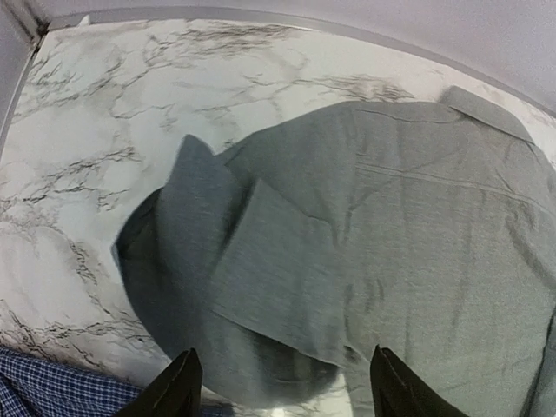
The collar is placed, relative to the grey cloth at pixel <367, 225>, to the right in this shot.
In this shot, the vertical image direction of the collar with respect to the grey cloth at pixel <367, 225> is up.
